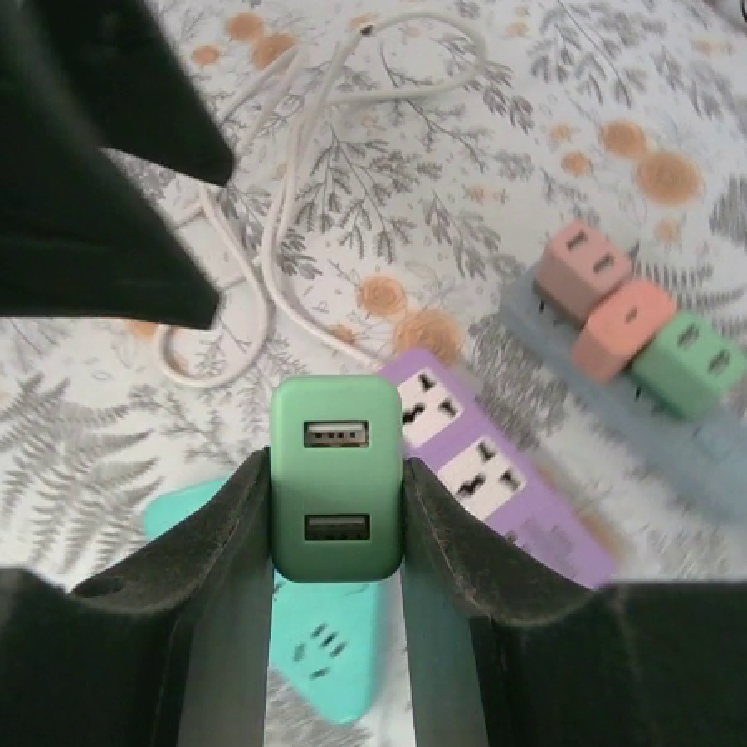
Work out which of the green square plug at pixel (336, 425) and the pale blue plastic power strip at pixel (329, 628) is closer to the camera.
That's the green square plug.
For my lab report, what is the width of the green square plug at pixel (336, 425)?
Looks like 25 mm.
Depth to the grey-blue socket block at pixel (712, 458), please.
It's about 333 mm away.
Need the green square plug at pixel (336, 425)'s length.
It's about 39 mm long.
